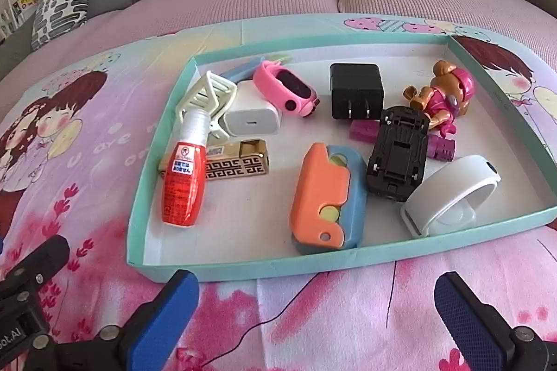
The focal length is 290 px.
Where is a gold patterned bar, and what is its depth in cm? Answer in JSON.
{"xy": [235, 164], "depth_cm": 18.3}
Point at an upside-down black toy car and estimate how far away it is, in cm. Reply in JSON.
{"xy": [396, 154], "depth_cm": 16.5}
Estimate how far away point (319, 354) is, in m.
0.126
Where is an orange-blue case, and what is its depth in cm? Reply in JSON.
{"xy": [327, 196], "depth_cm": 15.8}
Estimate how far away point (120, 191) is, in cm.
19.7
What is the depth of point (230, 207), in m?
0.181
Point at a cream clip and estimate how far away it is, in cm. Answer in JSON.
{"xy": [207, 94], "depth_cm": 18.7}
